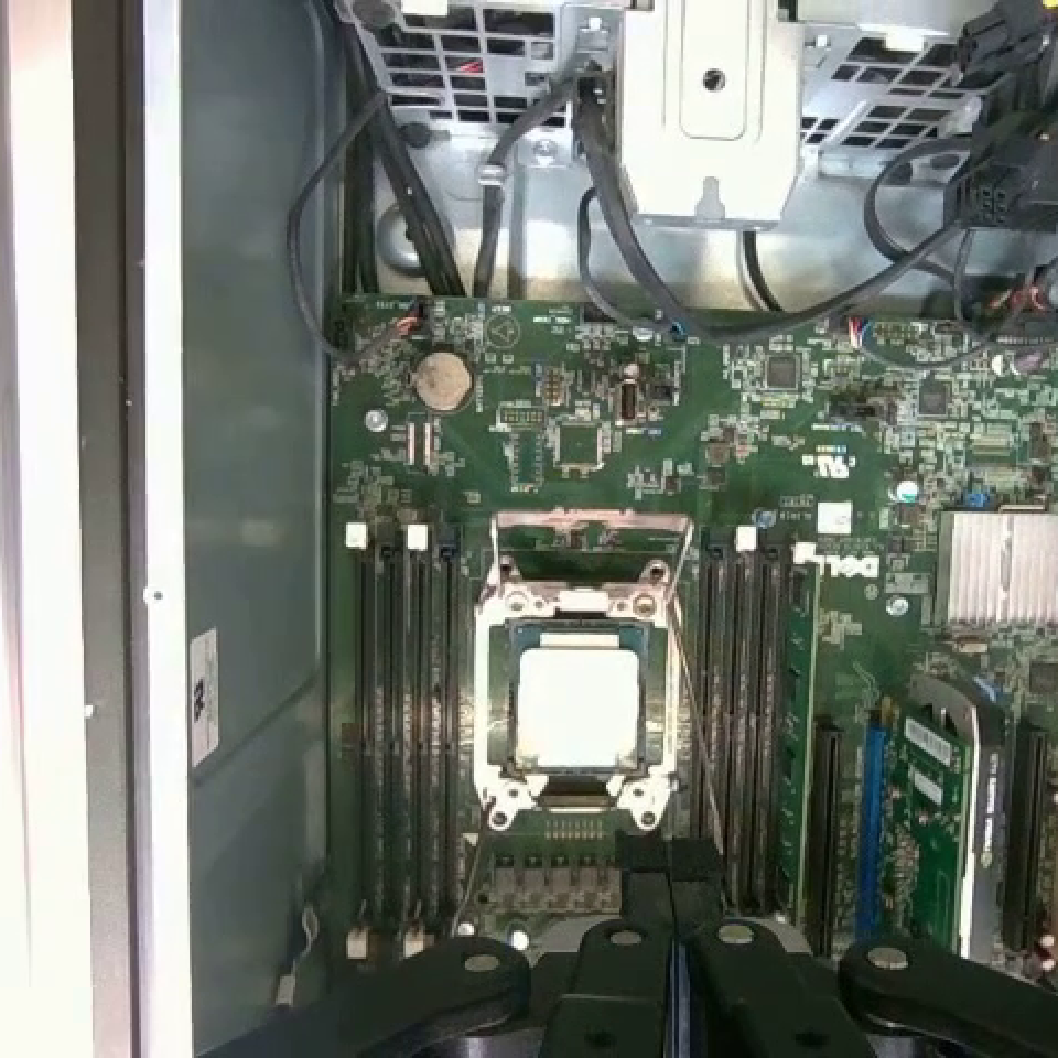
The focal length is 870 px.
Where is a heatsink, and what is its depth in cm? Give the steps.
Pixel: (999, 556)
Opposite edges: (997, 626), (1003, 509)
Span in the image = sqrt((1003 - 997)^2 + (626 - 509)^2) = 117 px
True span: about 4.4 cm
Depth = focal length * true span / span in the image = 870 * 4.4 / 117 = 32.7 cm
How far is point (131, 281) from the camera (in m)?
0.16
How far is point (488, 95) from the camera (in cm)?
28.9
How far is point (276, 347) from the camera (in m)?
0.25
